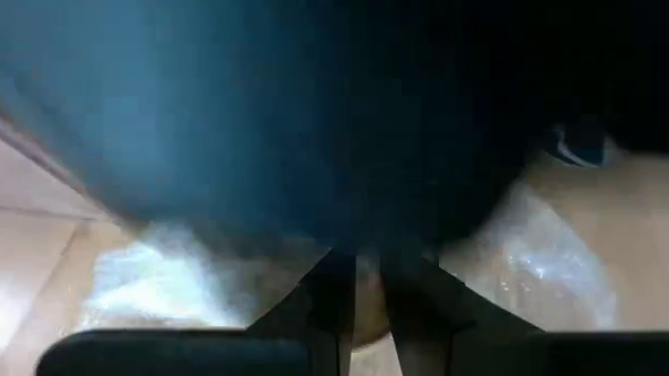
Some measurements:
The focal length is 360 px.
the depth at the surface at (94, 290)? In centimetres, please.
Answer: 21.4 cm
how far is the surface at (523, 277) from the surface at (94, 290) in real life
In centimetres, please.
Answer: 25.8 cm
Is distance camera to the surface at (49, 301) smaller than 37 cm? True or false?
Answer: true
